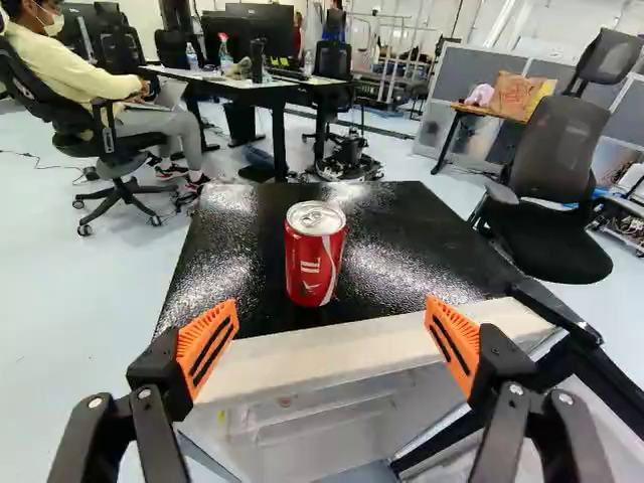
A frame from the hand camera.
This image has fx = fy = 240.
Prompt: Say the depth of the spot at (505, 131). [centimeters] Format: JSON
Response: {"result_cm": 271.8}

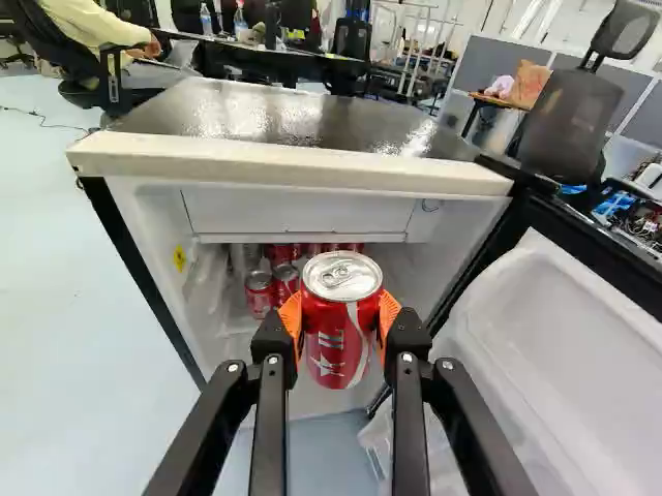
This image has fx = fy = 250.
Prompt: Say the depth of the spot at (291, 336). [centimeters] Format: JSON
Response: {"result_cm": 14.0}

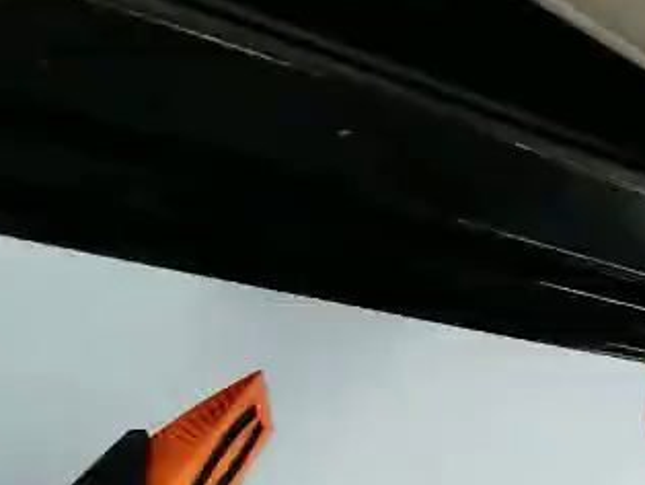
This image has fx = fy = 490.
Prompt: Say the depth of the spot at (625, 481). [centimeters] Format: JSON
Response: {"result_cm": 92.3}

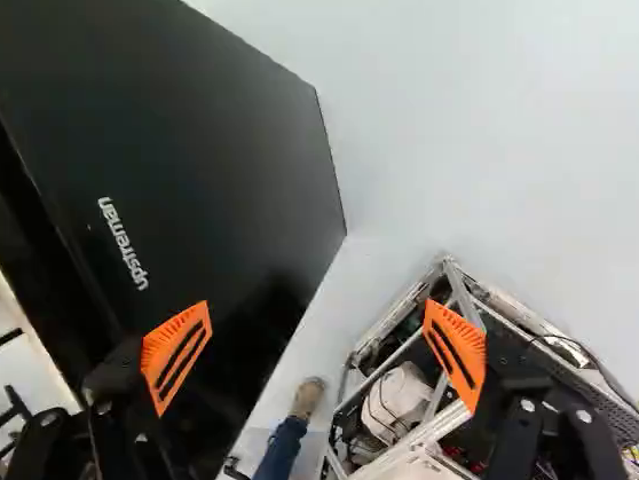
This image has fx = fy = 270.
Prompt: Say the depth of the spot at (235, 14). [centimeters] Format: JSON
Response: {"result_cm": 81.4}

